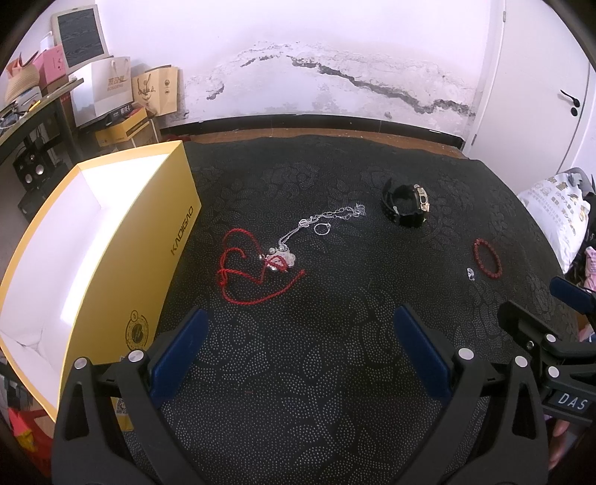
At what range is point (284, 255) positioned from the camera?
0.826 ft

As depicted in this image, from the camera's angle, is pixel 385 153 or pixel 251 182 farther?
pixel 385 153

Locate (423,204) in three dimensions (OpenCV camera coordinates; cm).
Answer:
(16.6, -5.0, 26.9)

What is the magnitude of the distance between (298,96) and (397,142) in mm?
767

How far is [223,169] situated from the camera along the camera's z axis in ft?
1.221

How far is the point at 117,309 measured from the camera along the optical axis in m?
0.135

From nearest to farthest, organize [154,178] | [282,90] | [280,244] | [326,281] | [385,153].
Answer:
1. [154,178]
2. [326,281]
3. [280,244]
4. [385,153]
5. [282,90]

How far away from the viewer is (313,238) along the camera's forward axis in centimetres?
27.8

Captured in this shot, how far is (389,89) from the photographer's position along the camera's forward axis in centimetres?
125.3

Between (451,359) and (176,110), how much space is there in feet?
6.081

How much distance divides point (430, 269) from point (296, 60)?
1.479m

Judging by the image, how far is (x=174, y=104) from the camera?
3.827 ft

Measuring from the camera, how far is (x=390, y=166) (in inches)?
15.42

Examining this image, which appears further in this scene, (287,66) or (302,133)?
(302,133)

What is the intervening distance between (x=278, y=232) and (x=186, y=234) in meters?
0.118

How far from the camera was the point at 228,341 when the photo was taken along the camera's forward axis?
0.196 m

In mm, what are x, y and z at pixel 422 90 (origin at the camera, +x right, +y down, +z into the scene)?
(907, -1104, 1220)
